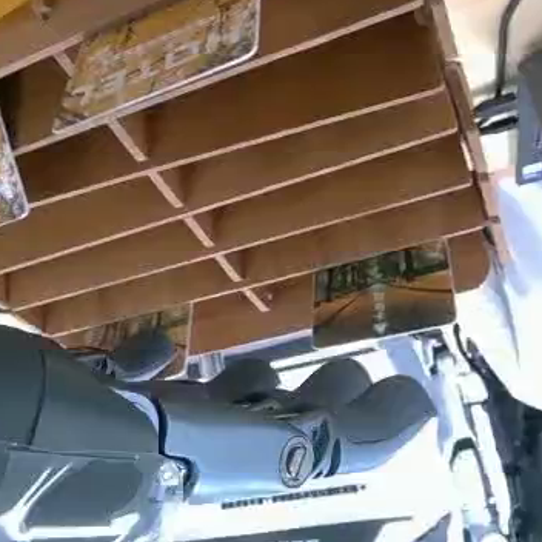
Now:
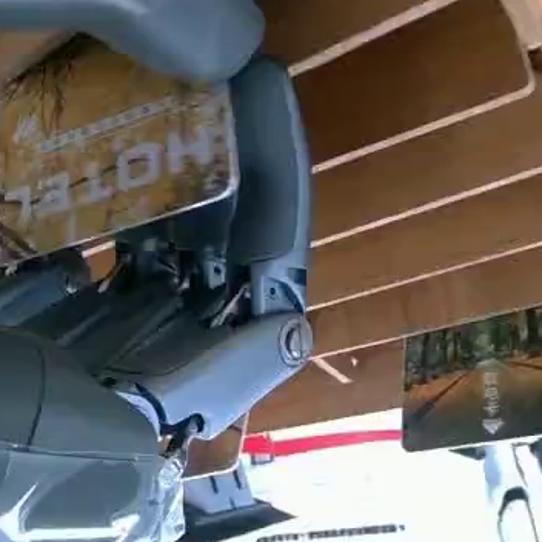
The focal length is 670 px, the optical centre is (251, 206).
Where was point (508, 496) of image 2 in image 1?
[458, 446]
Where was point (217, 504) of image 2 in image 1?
hidden
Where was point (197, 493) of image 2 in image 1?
hidden
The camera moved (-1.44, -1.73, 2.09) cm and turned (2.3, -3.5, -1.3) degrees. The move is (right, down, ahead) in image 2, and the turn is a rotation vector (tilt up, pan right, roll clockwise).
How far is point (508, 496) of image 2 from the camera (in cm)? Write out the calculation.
Match in image 1: (458, 446)
Lens distortion: small
Corrected for the turn = (458, 446) rotated by (-2.3, 3.5, 1.3) degrees = (501, 488)
Disparity in y = 488 - 496 = -8 px, too small to triangulate
Depth ≈ 183.3 cm
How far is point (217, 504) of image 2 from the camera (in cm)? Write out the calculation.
Match in image 1: hidden, so can't triangulate
Depth ≈ 138.4 cm
